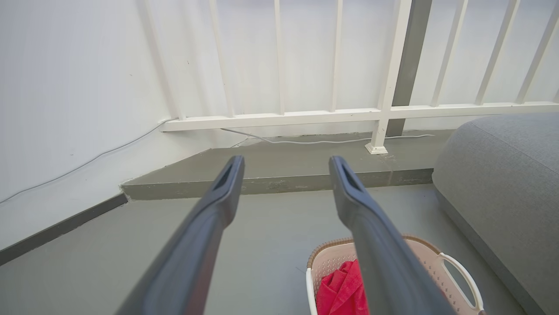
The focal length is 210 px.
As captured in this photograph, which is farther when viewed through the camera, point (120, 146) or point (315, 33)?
point (315, 33)

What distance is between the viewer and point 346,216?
86 millimetres

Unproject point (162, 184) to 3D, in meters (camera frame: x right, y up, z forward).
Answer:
(-0.430, -0.128, 0.782)

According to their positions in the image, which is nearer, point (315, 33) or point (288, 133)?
point (315, 33)

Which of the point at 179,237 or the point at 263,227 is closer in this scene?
the point at 179,237

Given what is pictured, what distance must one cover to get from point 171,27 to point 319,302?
35.39 inches

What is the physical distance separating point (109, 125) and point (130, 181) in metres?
0.227

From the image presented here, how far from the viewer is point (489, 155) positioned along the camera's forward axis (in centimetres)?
47.3

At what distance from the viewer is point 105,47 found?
605 millimetres

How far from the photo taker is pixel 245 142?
1.036m

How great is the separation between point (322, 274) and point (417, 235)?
1.161ft

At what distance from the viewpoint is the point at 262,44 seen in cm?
90.7

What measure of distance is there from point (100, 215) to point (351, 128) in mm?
1135

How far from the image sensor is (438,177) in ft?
2.083

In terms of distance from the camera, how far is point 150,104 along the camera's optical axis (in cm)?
74.6

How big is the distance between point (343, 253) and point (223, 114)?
766 millimetres

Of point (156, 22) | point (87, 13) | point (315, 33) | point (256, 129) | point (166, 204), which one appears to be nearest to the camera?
point (87, 13)

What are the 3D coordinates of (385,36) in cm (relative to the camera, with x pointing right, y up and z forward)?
(46.5, 49.0, 90.6)

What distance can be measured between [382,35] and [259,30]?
20.86 inches

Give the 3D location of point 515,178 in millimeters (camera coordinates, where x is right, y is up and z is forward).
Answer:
(486, -58, 410)

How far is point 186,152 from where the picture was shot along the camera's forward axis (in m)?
0.921

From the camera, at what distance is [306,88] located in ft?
3.305

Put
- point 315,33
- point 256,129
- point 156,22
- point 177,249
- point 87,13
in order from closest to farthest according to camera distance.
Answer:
point 177,249
point 87,13
point 156,22
point 315,33
point 256,129
